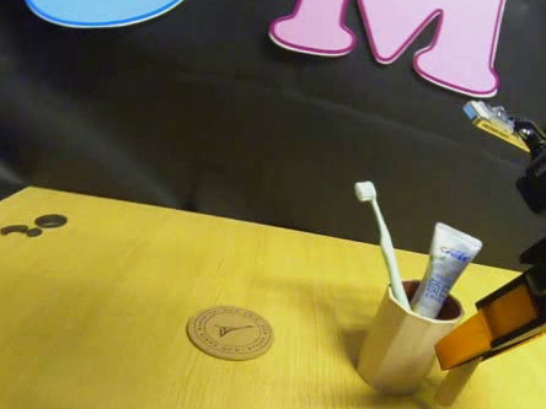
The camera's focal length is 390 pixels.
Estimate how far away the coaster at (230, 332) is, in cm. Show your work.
Real size ≈ 9.1 cm
Opposite edges: (187, 333), (273, 333)
Size in the image = 273 - 187 = 86 px
Distance = focal length * real size / size in the image = 390 * 9.1 / 86 = 41.3 cm
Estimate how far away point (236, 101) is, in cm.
53.1
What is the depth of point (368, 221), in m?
0.64
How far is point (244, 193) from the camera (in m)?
0.63
